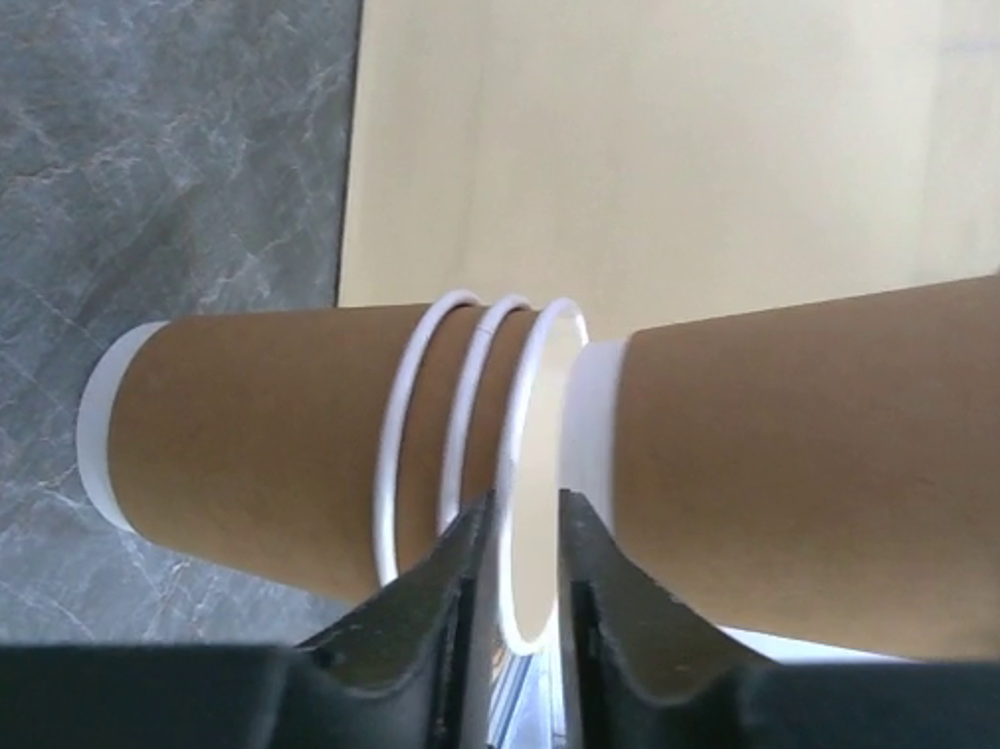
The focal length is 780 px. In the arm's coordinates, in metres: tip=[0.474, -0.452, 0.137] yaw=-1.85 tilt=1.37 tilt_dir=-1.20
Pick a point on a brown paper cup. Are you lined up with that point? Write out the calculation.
Brown paper cup: at (850, 474)
Spot straight below the gripper: (525, 510)
Error right in the image ≈ 0.007 m
Error up in the image ≈ 0.009 m
Image right, in the arm's axes = (cos(yaw), sin(yaw)) = (cos(-1.85), sin(-1.85)) = (-0.276, -0.961)
Image up, in the arm's axes = (-sin(yaw), cos(yaw)) = (0.961, -0.276)
Move = error right × image right + error up × image up = 0.007 × (-0.276, -0.961) + 0.009 × (0.961, -0.276) = (0.007, -0.009) m
Goal = tip + move = (0.474, -0.452) + (0.007, -0.009) = (0.481, -0.461) m
Distance to move = √(0.007² + (-0.009)²) = 0.011 m
Lined up (within 0.02 m)? 0.011 < 0.02, so yes
